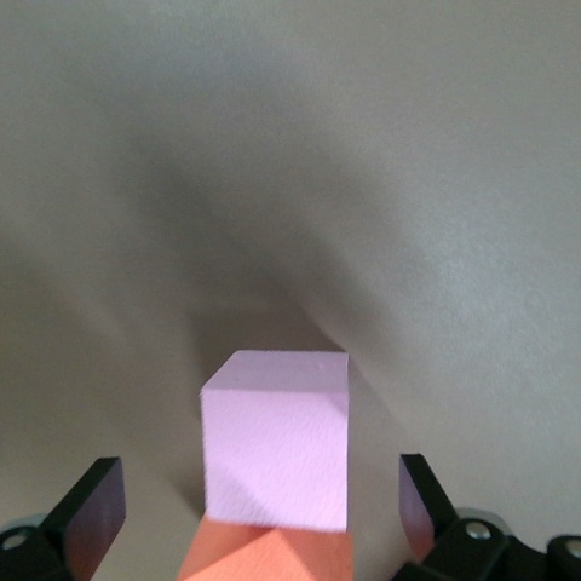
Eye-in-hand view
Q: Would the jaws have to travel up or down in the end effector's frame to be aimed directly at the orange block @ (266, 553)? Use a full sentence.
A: In the end effector's frame, the vertical direction toward the orange block @ (266, 553) is down.
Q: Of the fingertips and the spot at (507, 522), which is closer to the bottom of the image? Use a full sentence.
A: The spot at (507, 522) is nearer the bottom of the image than the fingertips.
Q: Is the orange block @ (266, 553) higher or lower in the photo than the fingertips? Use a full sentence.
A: The orange block @ (266, 553) is lower in the photo.
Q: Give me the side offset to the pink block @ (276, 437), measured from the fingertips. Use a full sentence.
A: The left/right displacement of the pink block @ (276, 437) relative to the tool tip is 4 millimeters right.
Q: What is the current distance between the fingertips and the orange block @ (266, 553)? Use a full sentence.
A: From the end effector fingertips to the orange block @ (266, 553) it is 61 millimeters.
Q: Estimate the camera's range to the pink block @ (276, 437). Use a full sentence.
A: The z-distance from the camera to the pink block @ (276, 437) is 186 millimeters.
